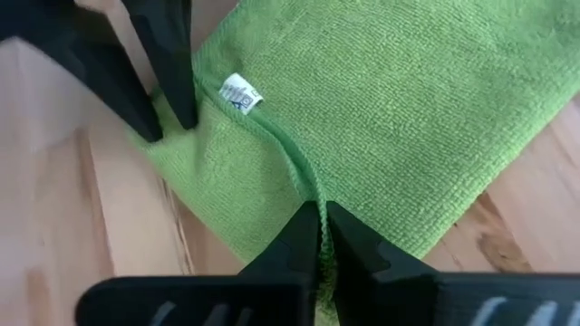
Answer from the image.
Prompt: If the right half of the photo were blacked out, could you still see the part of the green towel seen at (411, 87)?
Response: no

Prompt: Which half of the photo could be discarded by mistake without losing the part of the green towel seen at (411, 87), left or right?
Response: left

